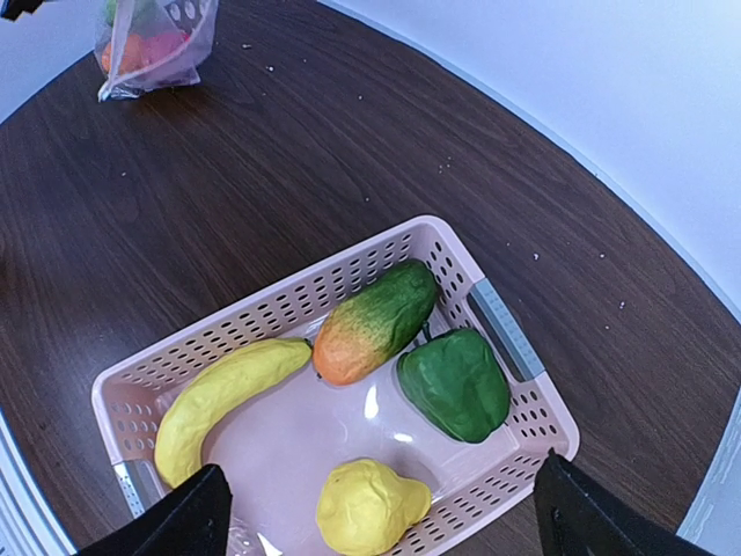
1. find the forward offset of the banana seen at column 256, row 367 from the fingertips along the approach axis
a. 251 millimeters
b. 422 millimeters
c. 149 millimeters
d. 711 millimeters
c
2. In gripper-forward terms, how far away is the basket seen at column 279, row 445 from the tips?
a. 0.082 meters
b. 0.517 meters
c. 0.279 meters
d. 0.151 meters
d
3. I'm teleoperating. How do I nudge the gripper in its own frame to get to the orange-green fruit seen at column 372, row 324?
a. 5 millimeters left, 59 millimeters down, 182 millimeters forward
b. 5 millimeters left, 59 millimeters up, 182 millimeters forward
a
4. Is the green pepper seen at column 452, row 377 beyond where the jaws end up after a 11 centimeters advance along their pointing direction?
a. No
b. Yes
b
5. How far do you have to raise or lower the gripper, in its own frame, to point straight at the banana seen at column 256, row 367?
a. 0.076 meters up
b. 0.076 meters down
b
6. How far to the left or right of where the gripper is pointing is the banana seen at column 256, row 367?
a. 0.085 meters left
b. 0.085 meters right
a
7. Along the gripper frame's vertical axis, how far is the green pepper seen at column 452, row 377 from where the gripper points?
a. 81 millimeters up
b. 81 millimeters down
b
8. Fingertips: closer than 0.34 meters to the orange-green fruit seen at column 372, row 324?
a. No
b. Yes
b
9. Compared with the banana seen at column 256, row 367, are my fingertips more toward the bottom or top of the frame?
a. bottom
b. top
a
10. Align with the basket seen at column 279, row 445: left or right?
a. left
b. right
a
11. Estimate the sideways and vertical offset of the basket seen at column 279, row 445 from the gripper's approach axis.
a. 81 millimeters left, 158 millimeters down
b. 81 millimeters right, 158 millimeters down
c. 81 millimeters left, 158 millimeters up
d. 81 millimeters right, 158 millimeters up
a
